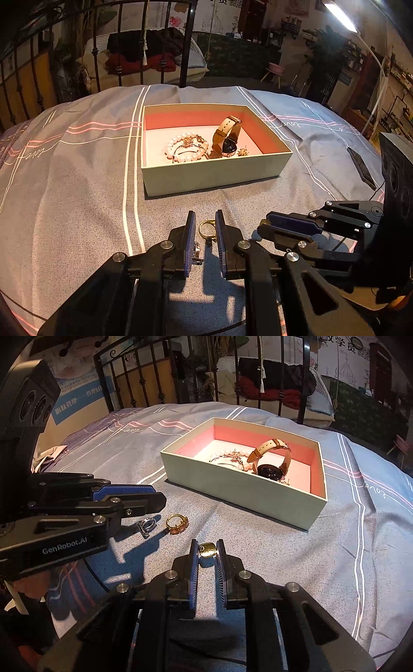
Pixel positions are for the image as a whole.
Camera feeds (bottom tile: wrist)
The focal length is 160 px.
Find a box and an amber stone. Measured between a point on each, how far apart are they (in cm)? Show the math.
Box: at (242, 488), depth ≈ 16.1 cm
Amber stone: at (177, 524), depth ≈ 16.4 cm
Gap across the image ≈ 7.8 cm
Depth gap = 16.4 - 16.1 = 0.3 cm
Distance = √(gap across the image² + depth gap²) = √(7.8² + 0.3²) = 7.8 cm
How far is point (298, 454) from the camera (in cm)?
23.1
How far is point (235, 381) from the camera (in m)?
1.148
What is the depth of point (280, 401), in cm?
61.8
